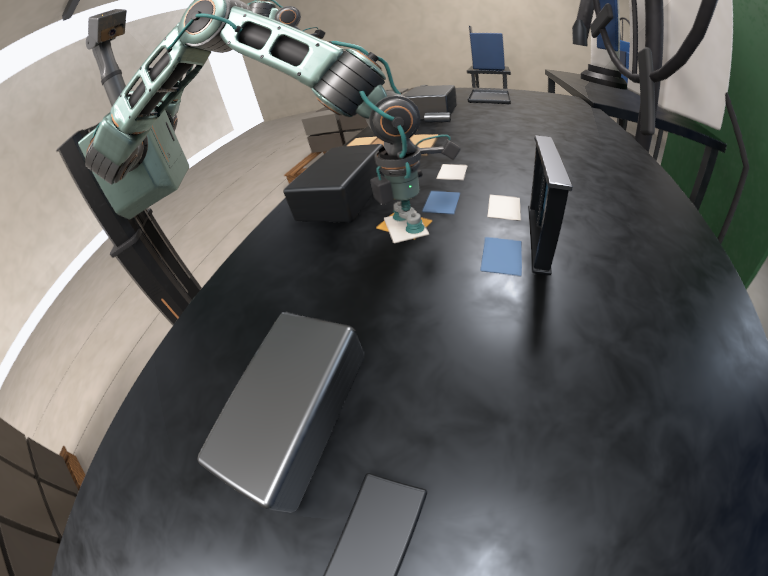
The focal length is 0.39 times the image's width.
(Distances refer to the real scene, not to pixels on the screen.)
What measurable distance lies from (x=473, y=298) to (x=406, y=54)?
6.218 metres

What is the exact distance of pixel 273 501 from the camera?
0.620 ft

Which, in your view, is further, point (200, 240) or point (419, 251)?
point (200, 240)

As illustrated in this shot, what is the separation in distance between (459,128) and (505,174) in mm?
383

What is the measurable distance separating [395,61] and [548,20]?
3.116 meters

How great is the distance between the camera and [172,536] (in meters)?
0.195

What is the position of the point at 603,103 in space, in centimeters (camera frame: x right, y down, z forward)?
(111.7, -93.9, 101.3)

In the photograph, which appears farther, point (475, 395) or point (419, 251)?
point (419, 251)

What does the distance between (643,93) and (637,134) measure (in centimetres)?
24.9

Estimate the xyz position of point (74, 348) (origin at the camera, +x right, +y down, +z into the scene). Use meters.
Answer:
(-3.100, 0.606, 1.769)

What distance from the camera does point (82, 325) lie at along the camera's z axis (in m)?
1.999

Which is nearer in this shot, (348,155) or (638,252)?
(638,252)

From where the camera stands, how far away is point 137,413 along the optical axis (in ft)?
1.046

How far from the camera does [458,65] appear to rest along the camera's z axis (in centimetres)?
443.5

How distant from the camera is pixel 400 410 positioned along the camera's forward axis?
289 mm

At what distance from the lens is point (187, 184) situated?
416.0 centimetres

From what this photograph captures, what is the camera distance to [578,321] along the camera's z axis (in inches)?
12.46

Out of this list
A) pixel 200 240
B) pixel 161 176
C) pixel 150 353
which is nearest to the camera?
pixel 161 176

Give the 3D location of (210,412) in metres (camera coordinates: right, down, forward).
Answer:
(-0.223, 0.160, 0.314)

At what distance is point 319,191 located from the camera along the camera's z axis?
509 millimetres

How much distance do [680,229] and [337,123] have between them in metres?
2.990

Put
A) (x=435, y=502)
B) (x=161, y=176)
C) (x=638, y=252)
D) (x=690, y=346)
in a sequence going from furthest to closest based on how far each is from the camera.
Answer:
(x=161, y=176)
(x=638, y=252)
(x=690, y=346)
(x=435, y=502)

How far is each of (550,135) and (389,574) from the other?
107.2 centimetres
